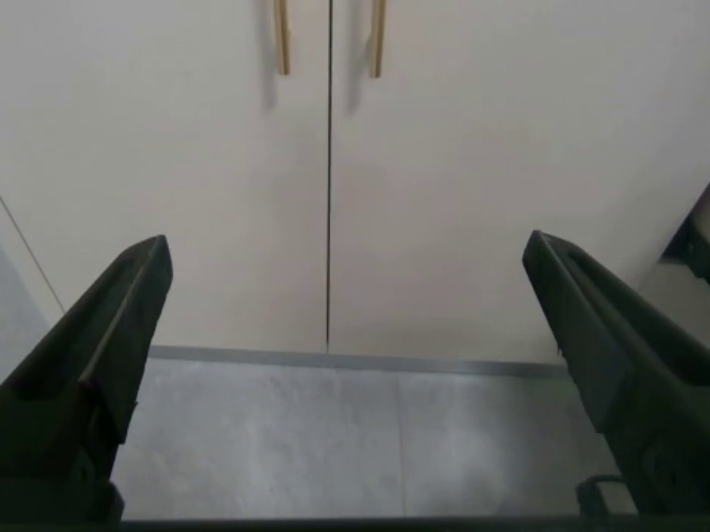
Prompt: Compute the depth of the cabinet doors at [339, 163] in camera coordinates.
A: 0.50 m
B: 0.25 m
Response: A

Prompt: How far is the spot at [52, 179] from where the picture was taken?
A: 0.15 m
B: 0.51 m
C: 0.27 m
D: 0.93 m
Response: B

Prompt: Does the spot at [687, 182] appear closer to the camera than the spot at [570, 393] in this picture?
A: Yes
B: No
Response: A

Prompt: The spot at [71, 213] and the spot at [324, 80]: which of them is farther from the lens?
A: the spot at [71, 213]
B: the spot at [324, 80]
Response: A

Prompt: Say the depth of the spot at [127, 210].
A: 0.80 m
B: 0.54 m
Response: B

